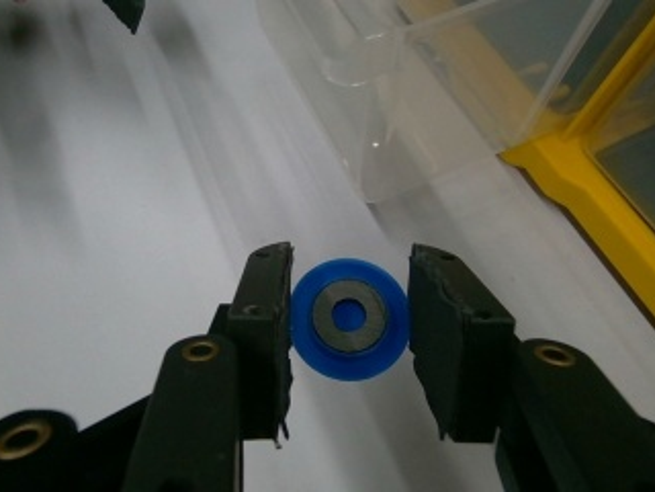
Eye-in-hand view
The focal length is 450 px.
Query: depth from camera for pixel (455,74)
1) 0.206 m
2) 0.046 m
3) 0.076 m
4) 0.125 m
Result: 4) 0.125 m
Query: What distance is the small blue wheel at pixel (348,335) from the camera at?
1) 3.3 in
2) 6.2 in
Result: 1) 3.3 in
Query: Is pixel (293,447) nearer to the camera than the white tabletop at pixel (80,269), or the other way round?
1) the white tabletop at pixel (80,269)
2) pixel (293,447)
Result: 2) pixel (293,447)
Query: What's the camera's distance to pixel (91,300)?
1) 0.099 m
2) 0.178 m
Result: 2) 0.178 m
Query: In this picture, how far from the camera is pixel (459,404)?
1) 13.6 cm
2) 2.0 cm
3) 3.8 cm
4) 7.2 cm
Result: 4) 7.2 cm
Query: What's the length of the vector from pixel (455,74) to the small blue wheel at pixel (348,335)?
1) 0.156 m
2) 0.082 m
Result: 2) 0.082 m
